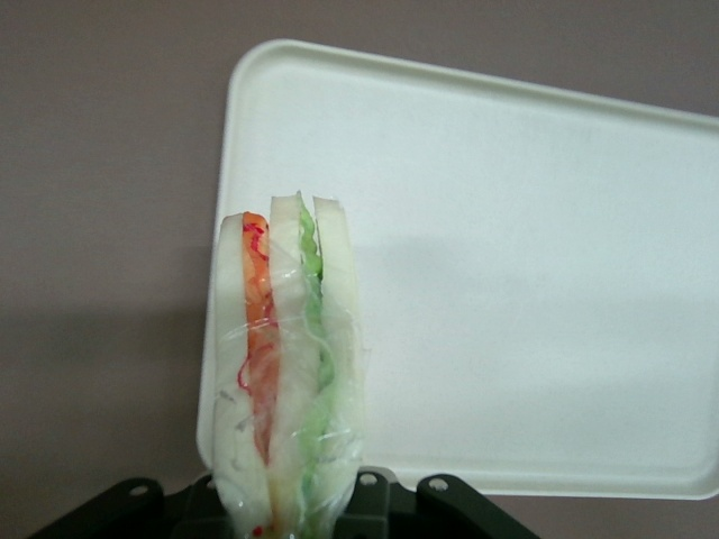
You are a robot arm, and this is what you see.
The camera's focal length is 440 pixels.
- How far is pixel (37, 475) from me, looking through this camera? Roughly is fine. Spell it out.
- two hundred forty-four millimetres
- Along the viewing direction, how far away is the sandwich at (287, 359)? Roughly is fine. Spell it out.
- one hundred fourteen millimetres
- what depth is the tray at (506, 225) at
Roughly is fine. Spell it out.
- two hundred seventy-two millimetres
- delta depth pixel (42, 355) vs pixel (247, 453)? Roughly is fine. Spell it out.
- one hundred forty-two millimetres
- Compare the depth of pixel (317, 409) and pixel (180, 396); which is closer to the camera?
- pixel (317, 409)
